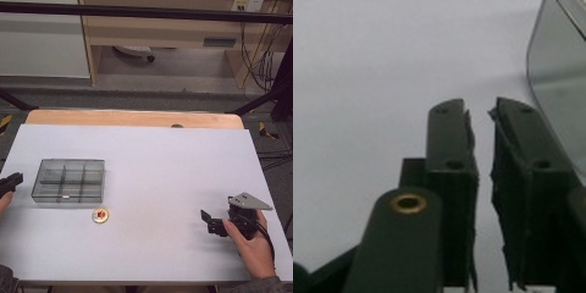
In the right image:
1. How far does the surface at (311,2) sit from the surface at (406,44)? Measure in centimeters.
It comes to 5.4 cm.
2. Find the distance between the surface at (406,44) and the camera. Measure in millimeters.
Approximately 194 mm.
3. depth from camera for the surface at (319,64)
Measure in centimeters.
That's 18.2 cm.
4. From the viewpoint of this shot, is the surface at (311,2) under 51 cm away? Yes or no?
yes
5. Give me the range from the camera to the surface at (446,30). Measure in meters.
Around 0.202 m.
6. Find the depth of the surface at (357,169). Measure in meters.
Close to 0.155 m.
